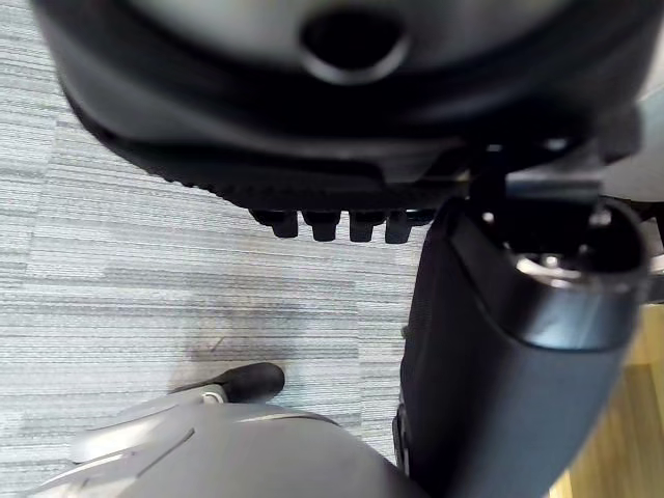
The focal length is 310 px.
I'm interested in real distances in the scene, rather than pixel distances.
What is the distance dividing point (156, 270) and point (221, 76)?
545 mm

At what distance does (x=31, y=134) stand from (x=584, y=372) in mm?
731

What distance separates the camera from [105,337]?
0.468 meters

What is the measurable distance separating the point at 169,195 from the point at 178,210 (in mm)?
29

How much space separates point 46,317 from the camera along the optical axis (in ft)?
1.479

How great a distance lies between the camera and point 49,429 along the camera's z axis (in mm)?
426

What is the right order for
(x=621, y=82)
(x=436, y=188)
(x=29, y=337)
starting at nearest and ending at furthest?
(x=621, y=82)
(x=436, y=188)
(x=29, y=337)

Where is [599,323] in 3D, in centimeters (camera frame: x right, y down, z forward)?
(3.1, 0.7, 3.8)

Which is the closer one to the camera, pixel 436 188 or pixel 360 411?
pixel 436 188

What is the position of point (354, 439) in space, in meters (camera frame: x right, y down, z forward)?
(0.003, 0.054, 0.095)

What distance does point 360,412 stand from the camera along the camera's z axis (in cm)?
55.8

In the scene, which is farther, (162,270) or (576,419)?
(162,270)

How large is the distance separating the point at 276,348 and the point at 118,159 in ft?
1.355

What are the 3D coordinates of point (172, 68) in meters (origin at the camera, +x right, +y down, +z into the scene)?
(-0.024, -0.028, 0.044)

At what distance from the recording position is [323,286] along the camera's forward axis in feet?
1.910

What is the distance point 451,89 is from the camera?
0.144 ft

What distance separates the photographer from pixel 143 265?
0.501 m

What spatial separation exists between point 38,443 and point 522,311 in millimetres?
633

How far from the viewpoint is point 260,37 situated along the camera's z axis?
39mm

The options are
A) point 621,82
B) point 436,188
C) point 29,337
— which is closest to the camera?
point 621,82

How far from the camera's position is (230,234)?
0.550 meters

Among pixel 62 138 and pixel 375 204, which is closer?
pixel 375 204

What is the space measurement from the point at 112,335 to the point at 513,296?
580 mm
